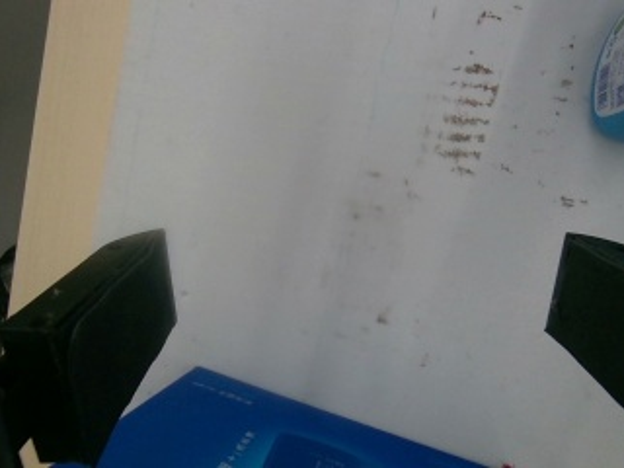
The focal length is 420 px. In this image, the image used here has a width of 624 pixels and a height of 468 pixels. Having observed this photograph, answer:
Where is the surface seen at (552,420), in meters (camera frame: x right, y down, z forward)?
(0.162, 0.126, 0.281)

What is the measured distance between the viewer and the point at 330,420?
0.998ft

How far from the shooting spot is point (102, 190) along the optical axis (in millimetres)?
348

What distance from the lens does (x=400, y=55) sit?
28.5 centimetres

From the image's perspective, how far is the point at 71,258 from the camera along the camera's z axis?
1.237ft

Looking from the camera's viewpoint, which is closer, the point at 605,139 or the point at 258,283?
the point at 605,139

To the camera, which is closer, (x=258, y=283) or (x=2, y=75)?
(x=258, y=283)

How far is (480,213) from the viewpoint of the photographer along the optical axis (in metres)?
0.28

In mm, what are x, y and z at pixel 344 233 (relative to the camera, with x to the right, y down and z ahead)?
(23, -1, 303)

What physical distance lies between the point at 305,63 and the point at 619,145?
0.693 ft

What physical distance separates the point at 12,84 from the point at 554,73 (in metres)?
1.37

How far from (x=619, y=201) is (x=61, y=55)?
17.49 inches

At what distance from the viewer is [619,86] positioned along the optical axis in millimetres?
222

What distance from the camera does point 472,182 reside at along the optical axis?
28.1 cm

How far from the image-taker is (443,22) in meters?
0.28

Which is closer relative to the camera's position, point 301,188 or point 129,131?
point 301,188

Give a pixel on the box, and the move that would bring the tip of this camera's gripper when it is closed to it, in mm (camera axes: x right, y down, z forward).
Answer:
(277,431), offset (-33, 121, 161)

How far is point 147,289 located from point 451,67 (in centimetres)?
26.1
